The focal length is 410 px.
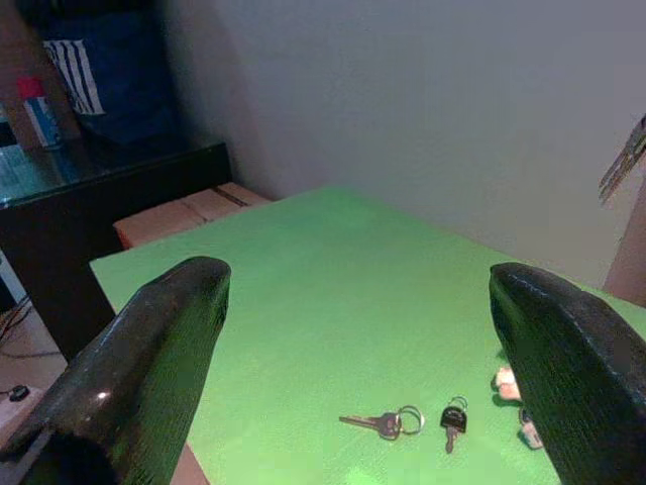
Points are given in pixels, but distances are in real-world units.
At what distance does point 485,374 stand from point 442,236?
266 mm

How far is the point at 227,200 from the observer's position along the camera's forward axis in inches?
38.36

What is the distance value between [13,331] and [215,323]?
143.8 cm

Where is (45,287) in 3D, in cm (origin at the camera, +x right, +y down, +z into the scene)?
(-60.7, 9.2, 88.0)

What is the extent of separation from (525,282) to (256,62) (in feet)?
2.792

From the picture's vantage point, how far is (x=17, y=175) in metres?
0.906

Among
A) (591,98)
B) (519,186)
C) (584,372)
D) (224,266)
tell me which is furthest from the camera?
(519,186)

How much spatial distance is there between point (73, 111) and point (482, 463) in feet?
3.973

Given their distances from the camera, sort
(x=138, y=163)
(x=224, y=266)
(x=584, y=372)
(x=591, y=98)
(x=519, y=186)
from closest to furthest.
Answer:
1. (x=584, y=372)
2. (x=224, y=266)
3. (x=591, y=98)
4. (x=519, y=186)
5. (x=138, y=163)

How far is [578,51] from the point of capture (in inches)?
16.44

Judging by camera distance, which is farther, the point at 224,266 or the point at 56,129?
the point at 56,129

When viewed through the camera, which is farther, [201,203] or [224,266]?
[201,203]

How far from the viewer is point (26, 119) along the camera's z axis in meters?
1.029

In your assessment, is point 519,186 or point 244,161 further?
point 244,161

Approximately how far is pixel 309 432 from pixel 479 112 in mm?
429

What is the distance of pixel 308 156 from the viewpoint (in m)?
0.832

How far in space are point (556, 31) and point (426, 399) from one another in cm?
39.5

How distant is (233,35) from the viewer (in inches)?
33.24

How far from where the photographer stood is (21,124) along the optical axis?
3.380 ft

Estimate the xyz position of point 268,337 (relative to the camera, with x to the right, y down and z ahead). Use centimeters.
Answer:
(-6.3, 10.2, 44.7)

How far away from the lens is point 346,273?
548 millimetres

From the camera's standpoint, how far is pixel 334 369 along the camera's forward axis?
407mm

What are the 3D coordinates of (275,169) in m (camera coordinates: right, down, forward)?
(-0.118, -0.169, 0.929)
